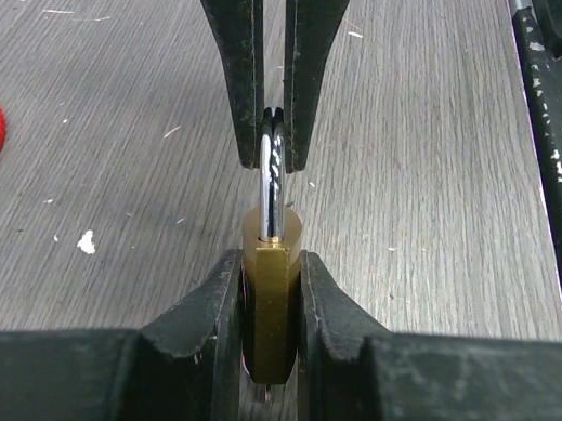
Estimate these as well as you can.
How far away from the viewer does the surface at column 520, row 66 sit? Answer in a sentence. The surface at column 520, row 66 lies at roughly 24.5 cm from the camera.
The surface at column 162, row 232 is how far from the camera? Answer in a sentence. The distance from the camera to the surface at column 162, row 232 is 17.1 cm.
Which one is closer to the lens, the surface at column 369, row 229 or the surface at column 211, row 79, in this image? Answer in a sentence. Comparing the surface at column 369, row 229 and the surface at column 211, row 79, the smaller distance from the camera belongs to the surface at column 369, row 229.
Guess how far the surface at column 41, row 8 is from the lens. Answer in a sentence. The distance between the lens and the surface at column 41, row 8 is 23.8 cm.
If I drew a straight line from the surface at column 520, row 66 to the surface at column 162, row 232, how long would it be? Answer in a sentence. Taking depth into account, the surface at column 520, row 66 and the surface at column 162, row 232 are 21.9 cm apart.
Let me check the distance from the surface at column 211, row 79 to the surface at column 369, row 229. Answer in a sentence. The vector from the surface at column 211, row 79 to the surface at column 369, row 229 has a length of 11.2 cm.
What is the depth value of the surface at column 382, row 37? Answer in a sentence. The surface at column 382, row 37 appears at a camera distance of 24.7 cm.
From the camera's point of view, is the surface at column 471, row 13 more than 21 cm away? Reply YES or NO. YES
